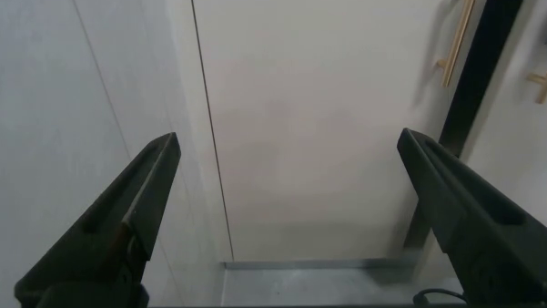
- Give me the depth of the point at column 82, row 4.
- approx. 195mm
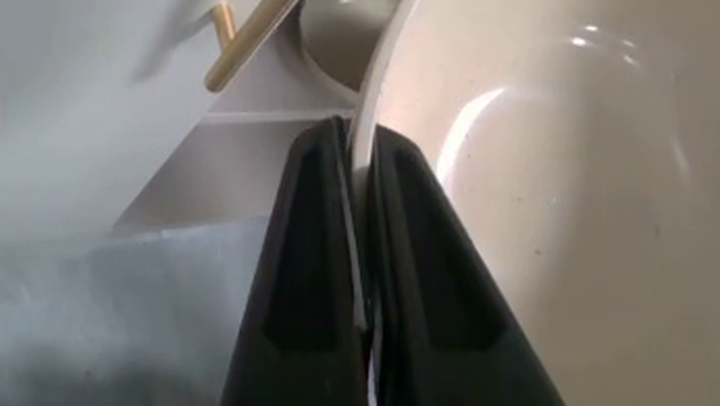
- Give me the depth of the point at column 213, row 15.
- approx. 317mm
